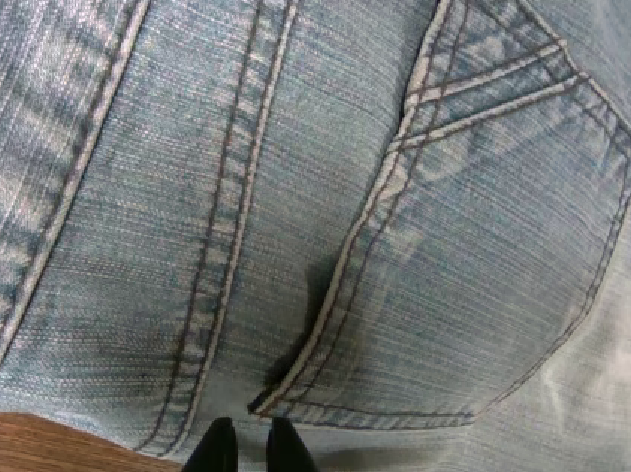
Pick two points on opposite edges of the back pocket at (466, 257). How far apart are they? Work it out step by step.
Actual span ≈ 12.5 cm
Edges: (387, 428), (564, 49)
Apparent span = √((564 - 387)² + (428 - 49)²) = 418 px
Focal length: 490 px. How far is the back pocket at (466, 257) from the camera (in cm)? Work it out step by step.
Depth = focal length · actual span / apparent span = 490 · 12.5 / 418 = 14.7 cm
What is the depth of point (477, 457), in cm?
18.8
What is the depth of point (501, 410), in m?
0.18
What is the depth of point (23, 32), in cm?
8.3
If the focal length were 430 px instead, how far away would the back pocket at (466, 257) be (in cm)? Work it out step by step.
Depth = focal length · actual span / apparent span = 430 · 12.5 / 418 = 12.9 cm
